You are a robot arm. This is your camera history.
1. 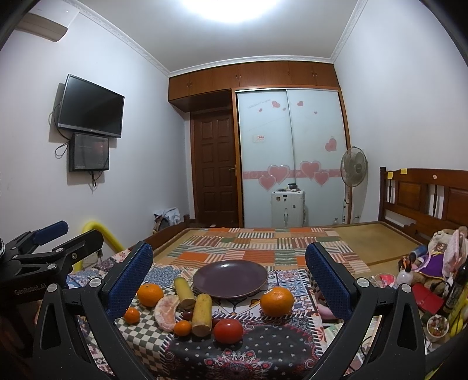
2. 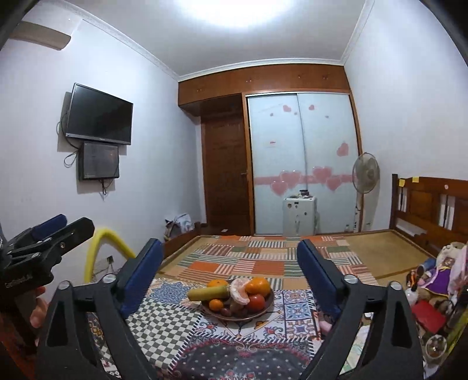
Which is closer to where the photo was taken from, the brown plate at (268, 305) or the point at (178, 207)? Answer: brown plate at (268, 305)
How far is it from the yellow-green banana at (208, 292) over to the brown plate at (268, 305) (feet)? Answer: 0.5
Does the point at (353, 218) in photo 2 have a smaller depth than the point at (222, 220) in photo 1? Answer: Yes.
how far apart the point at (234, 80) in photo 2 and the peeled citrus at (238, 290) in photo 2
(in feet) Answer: 8.5
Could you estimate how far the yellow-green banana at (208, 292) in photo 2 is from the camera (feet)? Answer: 1.3
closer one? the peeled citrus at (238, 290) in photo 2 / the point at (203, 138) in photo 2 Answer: peeled citrus at (238, 290) in photo 2
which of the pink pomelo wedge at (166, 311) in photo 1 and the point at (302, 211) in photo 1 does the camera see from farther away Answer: point at (302, 211) in photo 1
